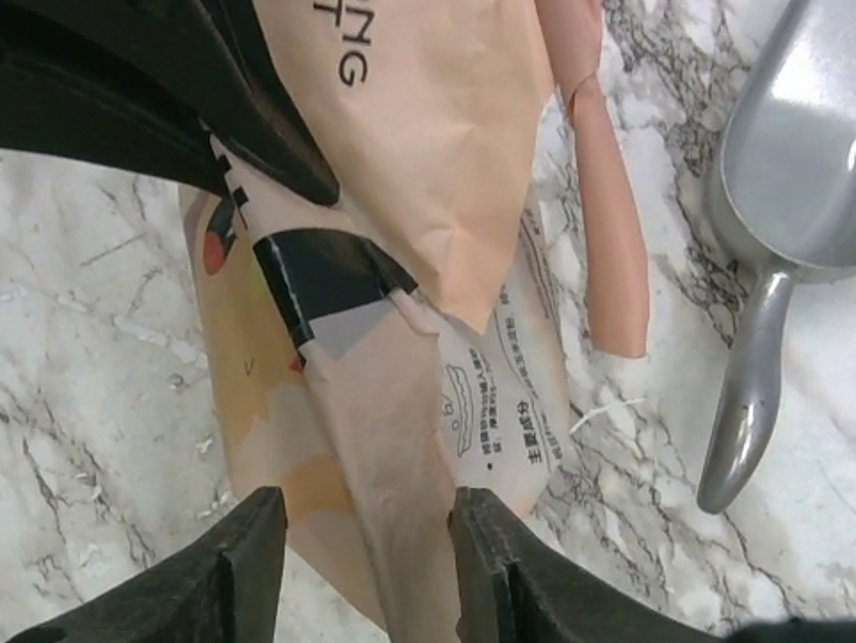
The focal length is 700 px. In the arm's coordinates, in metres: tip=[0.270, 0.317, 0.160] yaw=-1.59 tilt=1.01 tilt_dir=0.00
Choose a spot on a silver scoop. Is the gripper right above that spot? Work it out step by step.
Silver scoop: at (835, 143)
Going straight down, the gripper lands at: (369, 498)
Error right in the picture ≈ 0.191 m
Error up in the picture ≈ 0.149 m
Picture right, in the arm's axes = (cos(yaw), sin(yaw)) = (cos(-1.59), sin(-1.59)) = (-0.019, -1.000)
Picture up, in the arm's axes = (-sin(yaw), cos(yaw)) = (1.000, -0.019)
Move = error right * picture right + error up * picture up = 0.191 * (-0.019, -1.000) + 0.149 * (1.000, -0.019) = (0.145, -0.194) m
New position = tip + move = (0.270, 0.317) + (0.145, -0.194) = (0.415, 0.123) m
Length of the move = sqrt(0.145^2 + (-0.194)^2) = 0.242 m
Lined up (within 0.02 m)? 0.242 >= 0.02, so no
